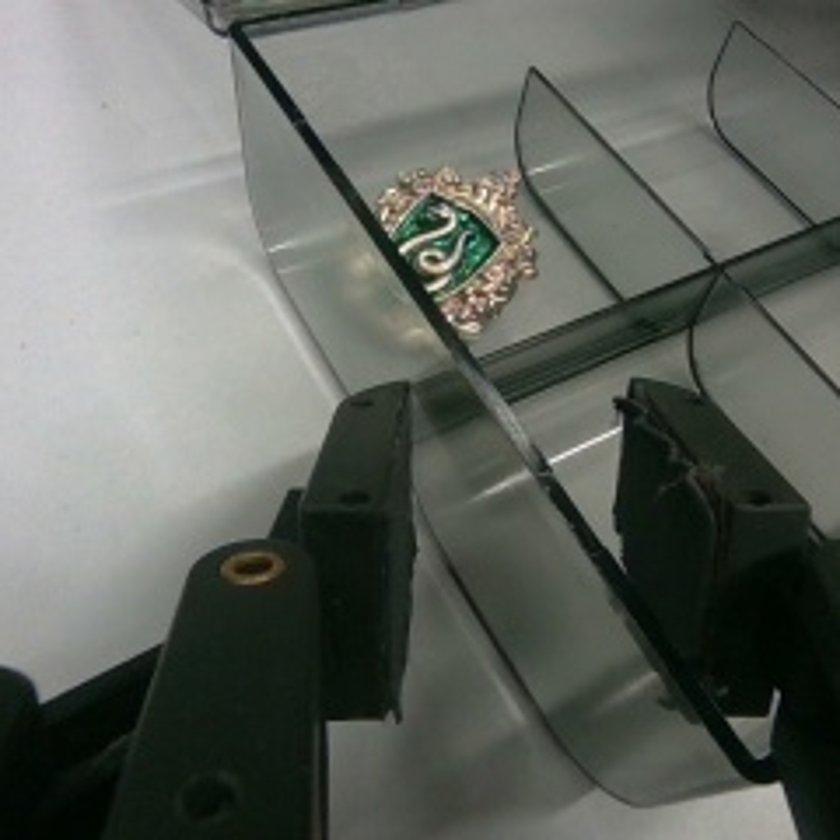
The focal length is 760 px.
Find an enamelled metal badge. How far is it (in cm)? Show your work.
Pixel: (449, 218)
Endpoints: (429, 172), (514, 292)
Size in the image = sqrt((514 - 429)**2 + (292 - 172)**2) = 147 px
Real size ~ 2.9 cm
Distance = focal length * real size / size in the image = 760 * 2.9 / 147 = 15.0 cm
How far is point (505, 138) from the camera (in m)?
0.165
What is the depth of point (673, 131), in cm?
18.9
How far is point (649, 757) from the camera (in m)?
0.083
